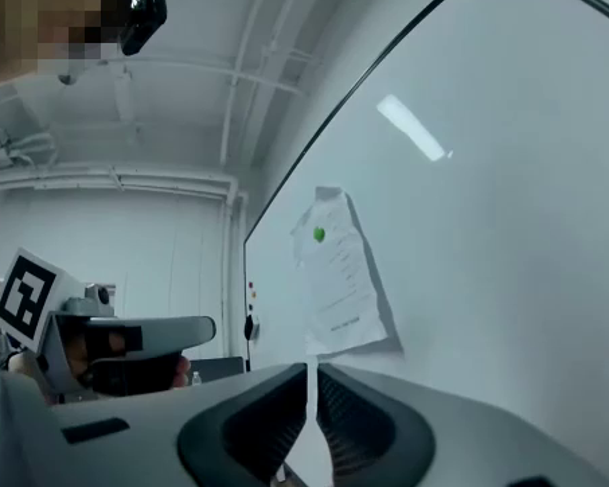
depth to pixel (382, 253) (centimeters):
27.0
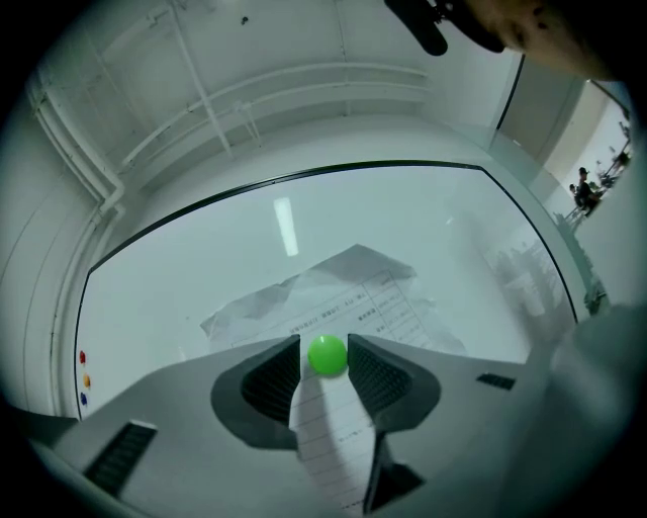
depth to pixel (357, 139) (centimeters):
105.5
